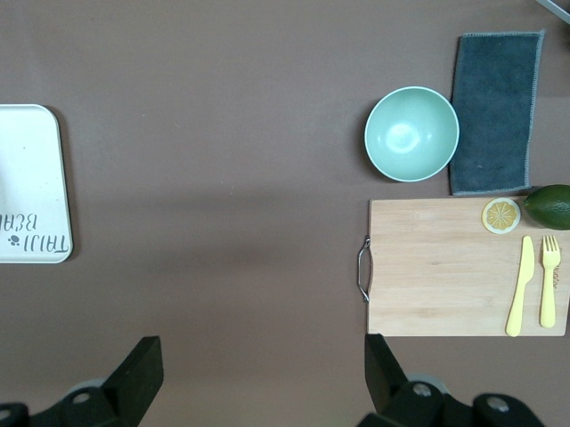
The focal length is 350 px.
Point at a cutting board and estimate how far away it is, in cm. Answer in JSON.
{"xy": [443, 277], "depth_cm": 56.5}
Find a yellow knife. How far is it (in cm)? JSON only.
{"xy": [527, 255], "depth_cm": 55.1}
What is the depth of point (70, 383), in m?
0.637
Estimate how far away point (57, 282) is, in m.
0.605
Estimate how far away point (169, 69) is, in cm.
53.7
